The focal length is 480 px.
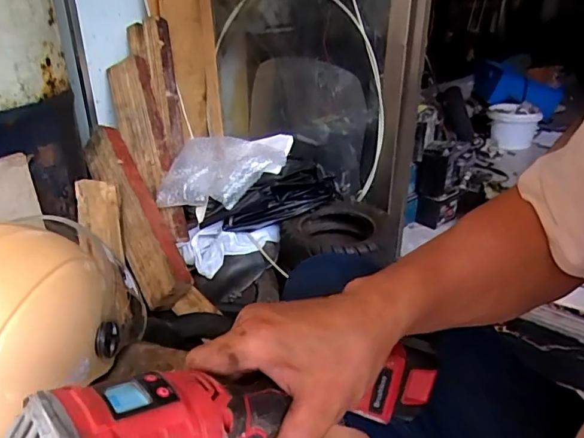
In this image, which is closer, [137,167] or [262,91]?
[137,167]

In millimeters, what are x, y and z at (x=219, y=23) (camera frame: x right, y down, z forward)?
(-213, -575, 1385)

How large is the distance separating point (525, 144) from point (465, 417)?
1.924 metres

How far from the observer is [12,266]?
1.349 feet

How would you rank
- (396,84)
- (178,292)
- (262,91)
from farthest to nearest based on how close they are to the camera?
(262,91) → (396,84) → (178,292)

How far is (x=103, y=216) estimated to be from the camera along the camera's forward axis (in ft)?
3.213

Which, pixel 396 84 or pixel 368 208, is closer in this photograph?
pixel 396 84

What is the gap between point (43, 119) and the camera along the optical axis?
35.68 inches

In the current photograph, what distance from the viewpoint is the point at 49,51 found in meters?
0.879

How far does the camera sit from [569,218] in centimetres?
36.9

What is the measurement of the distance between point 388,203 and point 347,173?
421mm

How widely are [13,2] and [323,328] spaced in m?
0.808

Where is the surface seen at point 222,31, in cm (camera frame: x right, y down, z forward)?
(-19.5, -52.6, 132.3)

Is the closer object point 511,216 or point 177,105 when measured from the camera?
point 511,216

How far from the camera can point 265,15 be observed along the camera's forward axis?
1.434 metres

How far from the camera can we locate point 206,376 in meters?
0.298

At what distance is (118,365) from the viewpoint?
0.503m

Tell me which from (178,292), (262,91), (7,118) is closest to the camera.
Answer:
(7,118)

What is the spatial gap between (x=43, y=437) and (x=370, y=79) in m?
1.966

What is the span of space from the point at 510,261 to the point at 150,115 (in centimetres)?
100.1

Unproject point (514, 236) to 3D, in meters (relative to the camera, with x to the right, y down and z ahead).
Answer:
(0.174, 0.013, 0.388)

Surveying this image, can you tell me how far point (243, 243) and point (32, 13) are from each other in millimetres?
607

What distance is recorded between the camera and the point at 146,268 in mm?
982
